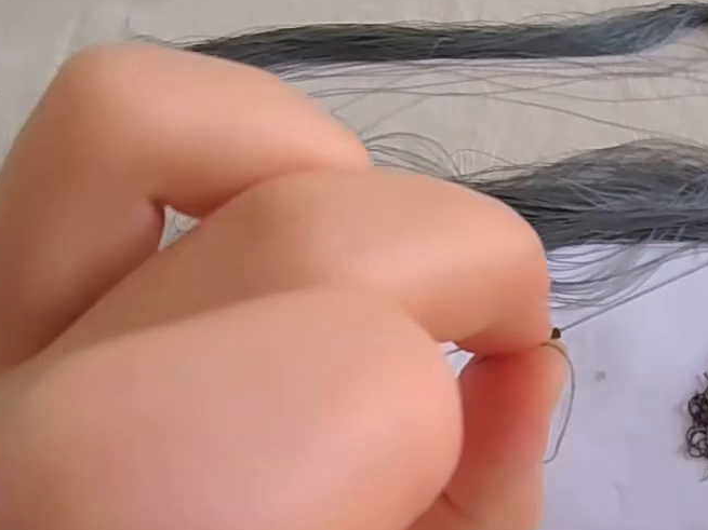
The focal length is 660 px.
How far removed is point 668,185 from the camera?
31.5cm

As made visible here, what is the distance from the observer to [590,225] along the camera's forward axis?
307 mm

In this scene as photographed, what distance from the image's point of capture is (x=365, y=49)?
14.25 inches

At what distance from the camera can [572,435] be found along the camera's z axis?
277 millimetres

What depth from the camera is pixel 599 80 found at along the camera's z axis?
34.7cm

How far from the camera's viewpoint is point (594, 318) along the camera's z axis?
0.294 m

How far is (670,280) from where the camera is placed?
29.9 cm

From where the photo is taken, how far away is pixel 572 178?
31.8 centimetres

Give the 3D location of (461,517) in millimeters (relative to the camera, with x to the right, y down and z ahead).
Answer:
(15, 35, 87)

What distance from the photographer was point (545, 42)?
0.356 metres
